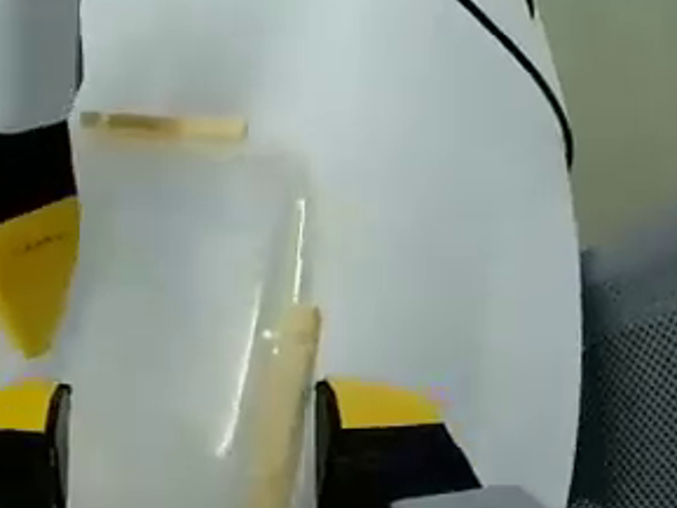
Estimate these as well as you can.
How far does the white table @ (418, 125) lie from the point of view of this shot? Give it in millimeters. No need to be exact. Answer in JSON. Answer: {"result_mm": 257}
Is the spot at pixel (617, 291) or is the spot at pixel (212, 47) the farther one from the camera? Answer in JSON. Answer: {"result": "spot at pixel (212, 47)"}
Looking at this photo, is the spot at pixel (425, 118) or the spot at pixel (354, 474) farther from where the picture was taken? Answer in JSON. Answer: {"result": "spot at pixel (425, 118)"}
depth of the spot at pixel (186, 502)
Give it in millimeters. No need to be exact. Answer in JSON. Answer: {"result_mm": 180}
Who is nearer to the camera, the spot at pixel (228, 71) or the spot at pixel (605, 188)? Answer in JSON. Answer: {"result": "spot at pixel (228, 71)"}
